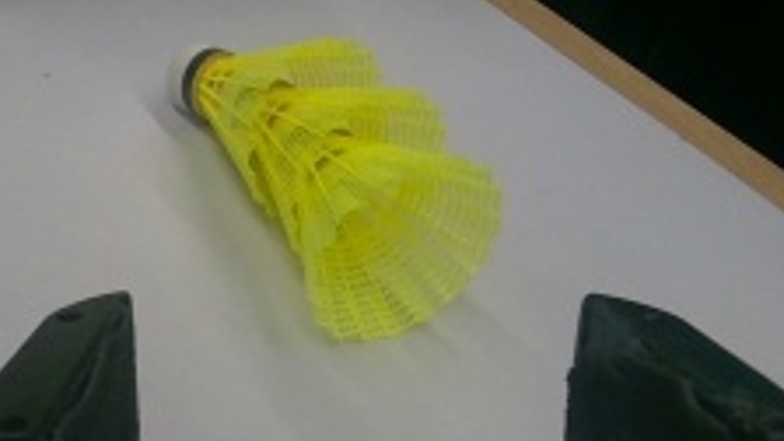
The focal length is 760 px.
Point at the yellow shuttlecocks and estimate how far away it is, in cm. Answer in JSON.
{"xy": [344, 183], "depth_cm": 21.9}
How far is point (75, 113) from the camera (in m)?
0.282
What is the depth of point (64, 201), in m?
0.248
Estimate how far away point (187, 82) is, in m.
0.286
